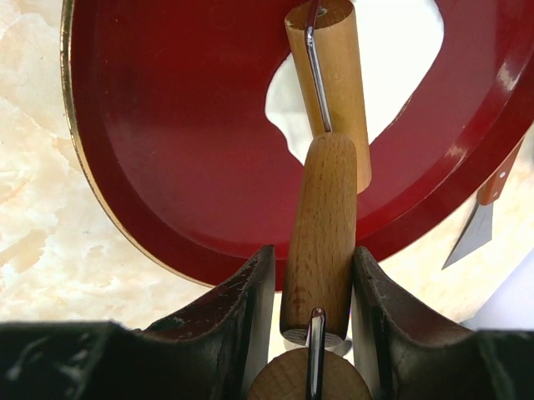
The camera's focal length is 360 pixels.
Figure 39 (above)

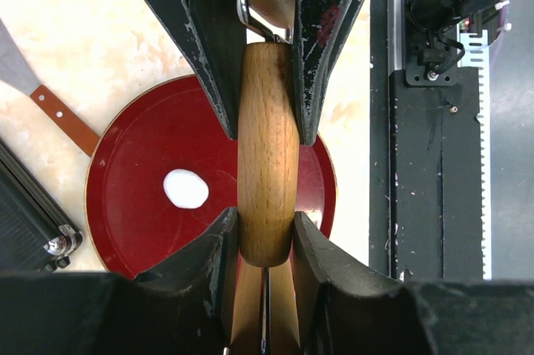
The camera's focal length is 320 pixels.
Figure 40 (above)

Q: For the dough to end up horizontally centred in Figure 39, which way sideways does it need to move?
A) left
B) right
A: A
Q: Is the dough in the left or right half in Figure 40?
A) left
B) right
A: A
